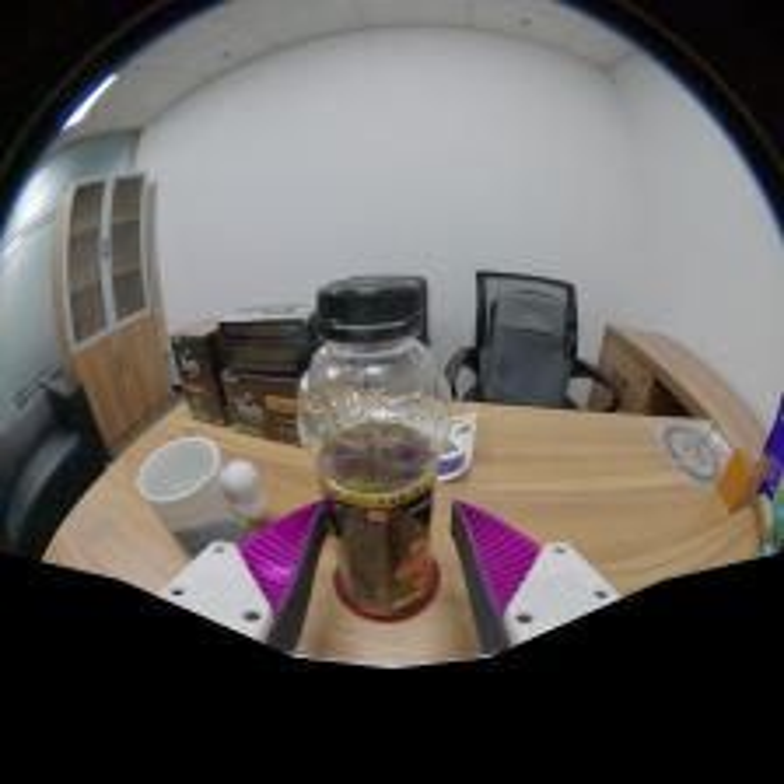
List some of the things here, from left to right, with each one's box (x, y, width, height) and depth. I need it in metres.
- white mug: [136, 438, 130, 118], 0.192 m
- brown cardboard box: [172, 318, 59, 106], 0.366 m
- brown cardboard box: [220, 371, 81, 73], 0.370 m
- clear plastic bottle: [298, 276, 154, 340], 0.105 m
- black office chair: [444, 270, 179, 143], 0.976 m
- wooden cabinet: [588, 336, 66, 77], 0.824 m

